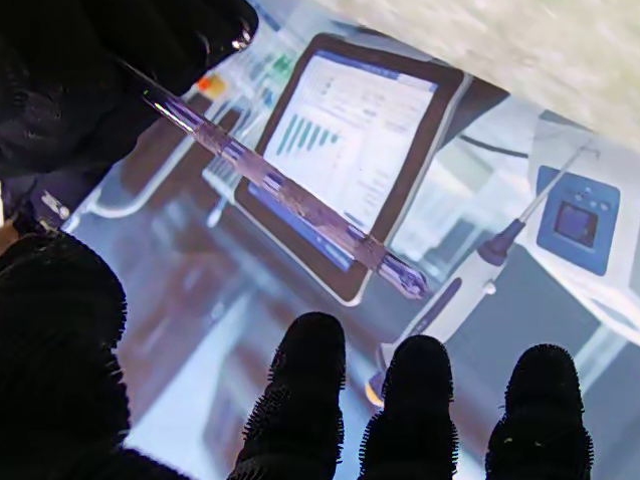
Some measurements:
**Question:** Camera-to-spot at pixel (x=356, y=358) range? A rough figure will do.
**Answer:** 0.70 metres

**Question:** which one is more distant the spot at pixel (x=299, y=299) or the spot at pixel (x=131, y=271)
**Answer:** The spot at pixel (x=131, y=271)

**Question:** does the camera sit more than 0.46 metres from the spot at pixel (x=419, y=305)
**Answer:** Yep

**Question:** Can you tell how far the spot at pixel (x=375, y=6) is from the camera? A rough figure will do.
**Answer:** 0.73 metres

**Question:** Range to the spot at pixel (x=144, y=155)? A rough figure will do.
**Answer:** 1.20 metres

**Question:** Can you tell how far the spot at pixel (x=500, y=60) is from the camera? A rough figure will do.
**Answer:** 0.58 metres

